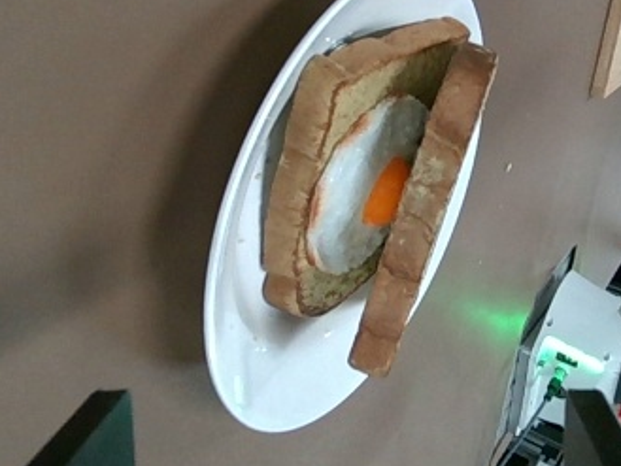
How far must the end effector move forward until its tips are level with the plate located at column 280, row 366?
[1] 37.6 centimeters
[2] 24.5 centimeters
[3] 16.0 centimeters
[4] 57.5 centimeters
3
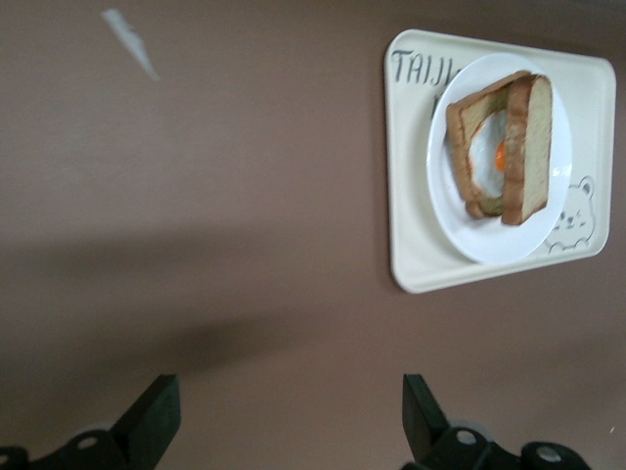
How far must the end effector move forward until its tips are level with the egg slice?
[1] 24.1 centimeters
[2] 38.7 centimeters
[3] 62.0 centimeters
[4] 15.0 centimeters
1
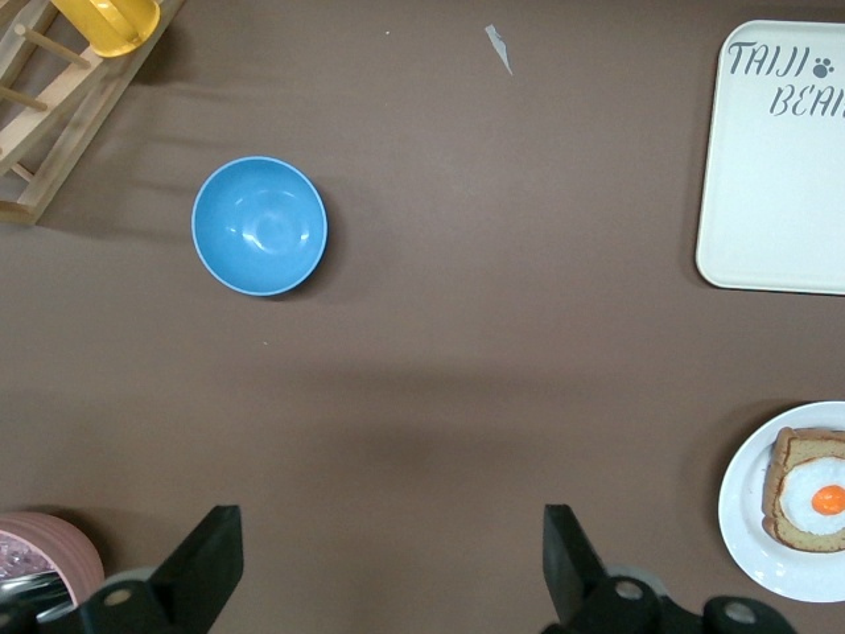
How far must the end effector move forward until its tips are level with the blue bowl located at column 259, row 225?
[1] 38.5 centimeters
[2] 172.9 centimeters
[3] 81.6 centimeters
1
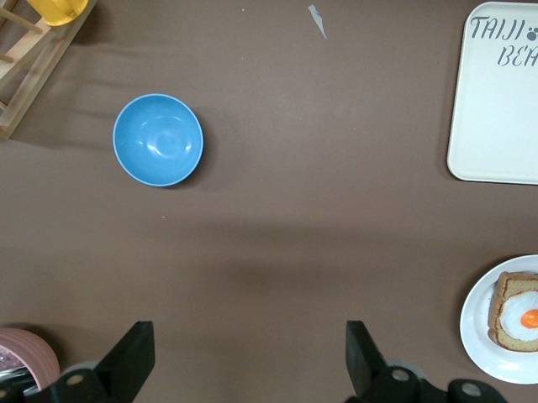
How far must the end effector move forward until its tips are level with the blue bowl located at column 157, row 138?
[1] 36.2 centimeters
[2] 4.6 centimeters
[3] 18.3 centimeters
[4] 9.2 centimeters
1
